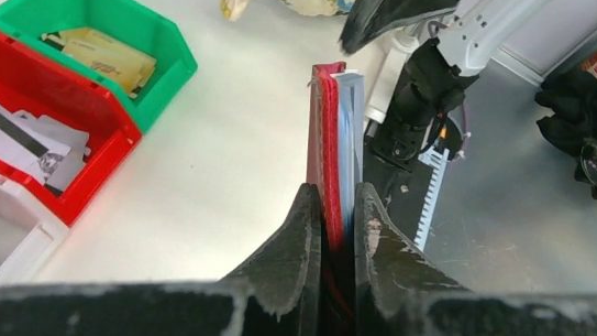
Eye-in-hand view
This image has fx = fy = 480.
Q1. how much distance between gripper fingers and the white tray at (15, 245)
I need it in mm. Leave out the unit.
A1. 423

Q2. Distance between end-effector fingertips and the card holder at (331, 134)? I need it in mm. Leave out the unit.
A2. 43

